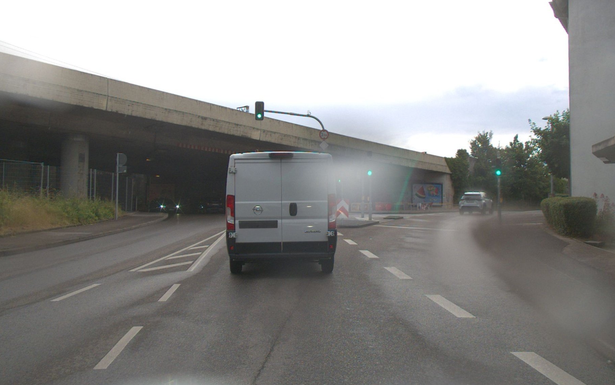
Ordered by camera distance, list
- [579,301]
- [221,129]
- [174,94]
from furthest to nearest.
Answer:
[221,129] → [174,94] → [579,301]

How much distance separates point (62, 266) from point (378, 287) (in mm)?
6715

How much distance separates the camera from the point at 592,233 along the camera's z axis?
17.1 m

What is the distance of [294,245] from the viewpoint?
31.8 feet

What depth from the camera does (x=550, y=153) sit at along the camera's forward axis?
2972 centimetres

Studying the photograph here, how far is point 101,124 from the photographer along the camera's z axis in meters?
33.1

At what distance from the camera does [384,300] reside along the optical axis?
7760mm

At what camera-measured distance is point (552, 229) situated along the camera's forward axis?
2029cm

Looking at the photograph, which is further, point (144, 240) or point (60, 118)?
point (60, 118)

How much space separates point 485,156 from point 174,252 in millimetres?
67277

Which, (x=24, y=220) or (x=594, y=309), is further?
(x=24, y=220)

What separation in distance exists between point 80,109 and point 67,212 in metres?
10.2

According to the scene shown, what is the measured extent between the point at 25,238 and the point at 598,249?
16162mm

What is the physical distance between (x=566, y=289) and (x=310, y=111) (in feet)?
81.1

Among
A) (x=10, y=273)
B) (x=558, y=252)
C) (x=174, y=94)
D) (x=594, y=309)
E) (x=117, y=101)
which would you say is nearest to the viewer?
(x=594, y=309)

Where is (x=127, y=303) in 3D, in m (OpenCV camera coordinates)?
(-2.50, 1.47, 7.63)

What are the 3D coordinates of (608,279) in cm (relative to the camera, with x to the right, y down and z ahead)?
(491, 134, 894)

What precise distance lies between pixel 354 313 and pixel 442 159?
6164 cm

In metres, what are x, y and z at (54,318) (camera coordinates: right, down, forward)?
(-3.12, 1.49, 6.79)

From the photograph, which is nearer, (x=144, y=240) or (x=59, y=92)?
(x=144, y=240)

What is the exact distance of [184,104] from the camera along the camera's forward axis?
34934 mm

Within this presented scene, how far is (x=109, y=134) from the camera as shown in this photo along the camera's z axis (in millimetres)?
33512

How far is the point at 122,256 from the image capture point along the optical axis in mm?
13671
